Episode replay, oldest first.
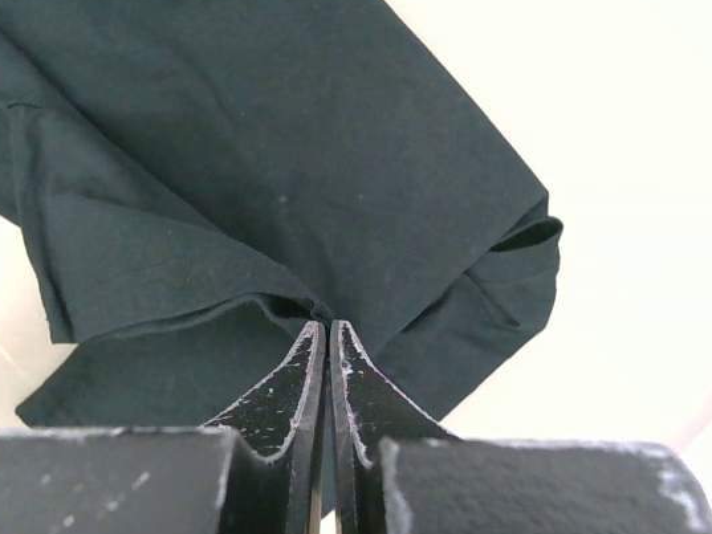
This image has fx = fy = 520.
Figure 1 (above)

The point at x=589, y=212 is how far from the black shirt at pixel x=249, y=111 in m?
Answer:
0.280 m
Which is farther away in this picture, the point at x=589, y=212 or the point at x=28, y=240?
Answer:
the point at x=589, y=212
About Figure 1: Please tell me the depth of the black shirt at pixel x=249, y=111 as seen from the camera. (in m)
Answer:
0.336 m
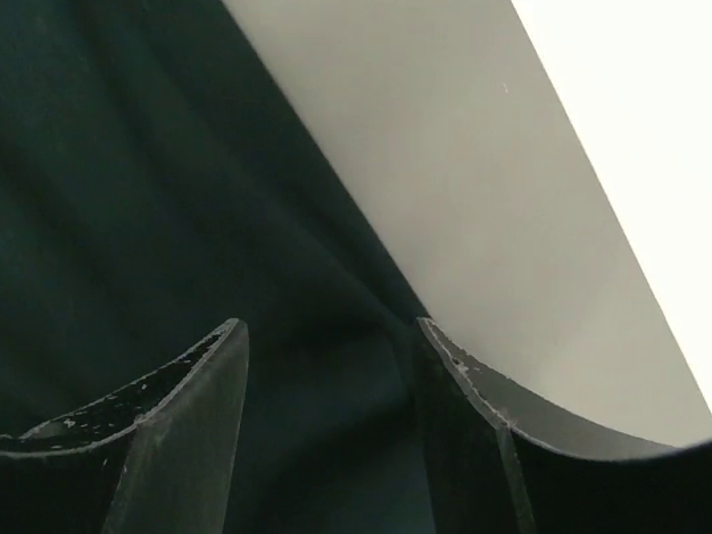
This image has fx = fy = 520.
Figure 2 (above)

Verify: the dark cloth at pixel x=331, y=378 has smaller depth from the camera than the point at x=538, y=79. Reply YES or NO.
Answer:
YES
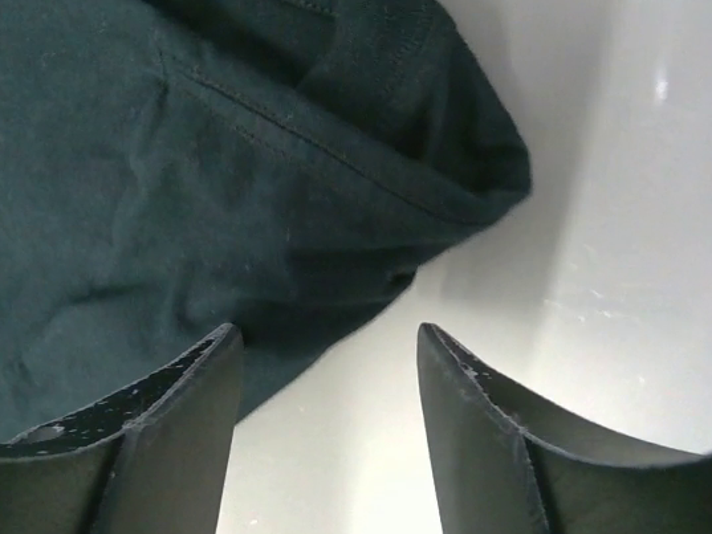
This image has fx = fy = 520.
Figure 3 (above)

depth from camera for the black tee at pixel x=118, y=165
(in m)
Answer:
0.160 m
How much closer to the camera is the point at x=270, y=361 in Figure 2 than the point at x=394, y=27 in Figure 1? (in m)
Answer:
0.191 m
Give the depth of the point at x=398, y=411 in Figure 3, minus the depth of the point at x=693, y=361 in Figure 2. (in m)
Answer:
-0.086 m
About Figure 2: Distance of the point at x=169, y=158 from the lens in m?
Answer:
0.147 m
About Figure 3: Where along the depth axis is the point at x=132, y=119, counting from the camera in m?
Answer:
0.151 m
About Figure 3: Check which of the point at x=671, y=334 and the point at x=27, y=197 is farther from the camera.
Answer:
the point at x=27, y=197
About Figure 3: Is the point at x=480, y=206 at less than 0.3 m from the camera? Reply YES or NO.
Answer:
YES
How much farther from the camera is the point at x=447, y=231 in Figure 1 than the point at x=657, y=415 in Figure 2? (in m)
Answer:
0.111 m
